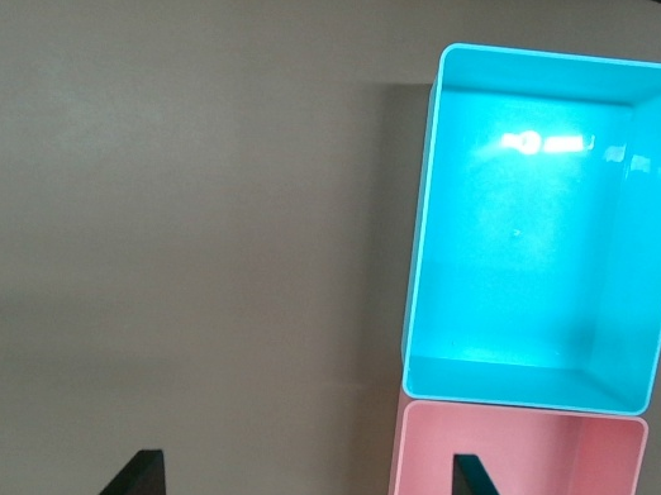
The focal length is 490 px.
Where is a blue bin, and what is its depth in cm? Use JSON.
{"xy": [562, 157], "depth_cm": 52.9}
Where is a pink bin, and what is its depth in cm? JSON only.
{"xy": [562, 466], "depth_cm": 58.9}
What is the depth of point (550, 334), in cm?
56.3
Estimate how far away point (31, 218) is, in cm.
53.7
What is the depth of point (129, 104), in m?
0.516
